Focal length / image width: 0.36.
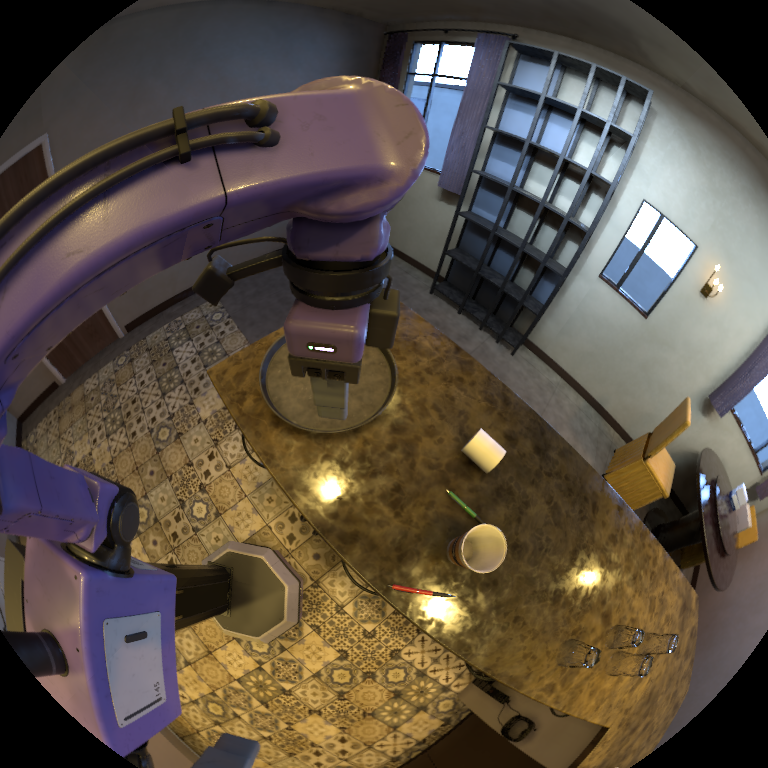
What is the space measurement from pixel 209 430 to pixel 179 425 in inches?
9.79

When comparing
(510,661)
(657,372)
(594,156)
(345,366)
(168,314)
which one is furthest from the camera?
(168,314)

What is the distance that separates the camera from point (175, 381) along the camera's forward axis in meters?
1.63

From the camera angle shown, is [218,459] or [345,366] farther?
[218,459]

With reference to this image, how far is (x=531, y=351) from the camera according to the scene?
238.7 cm

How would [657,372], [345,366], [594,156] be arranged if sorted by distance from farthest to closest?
[657,372] > [594,156] > [345,366]

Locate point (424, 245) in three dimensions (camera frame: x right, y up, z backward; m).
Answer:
(0.429, 1.468, -2.640)

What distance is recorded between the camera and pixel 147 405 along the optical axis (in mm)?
1474

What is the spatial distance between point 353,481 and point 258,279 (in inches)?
99.78

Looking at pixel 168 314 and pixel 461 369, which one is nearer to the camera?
pixel 461 369

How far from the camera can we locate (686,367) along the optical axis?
1.22m

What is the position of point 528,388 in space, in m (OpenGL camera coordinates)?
(1.221, -0.038, -2.104)

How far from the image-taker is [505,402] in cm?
72.4

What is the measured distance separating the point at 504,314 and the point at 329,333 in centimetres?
259.2

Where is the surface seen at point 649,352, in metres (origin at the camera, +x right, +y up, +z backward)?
(2.135, 0.253, -1.464)

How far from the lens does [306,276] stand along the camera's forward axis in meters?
0.14

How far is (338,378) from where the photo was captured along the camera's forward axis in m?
0.20

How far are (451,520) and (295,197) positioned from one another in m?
0.59

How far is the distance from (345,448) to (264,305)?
205.7 centimetres

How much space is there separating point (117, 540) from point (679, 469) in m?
3.58

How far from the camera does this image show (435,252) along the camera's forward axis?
259.7 centimetres

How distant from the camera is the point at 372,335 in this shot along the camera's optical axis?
19.4cm

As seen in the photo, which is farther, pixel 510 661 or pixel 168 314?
pixel 168 314
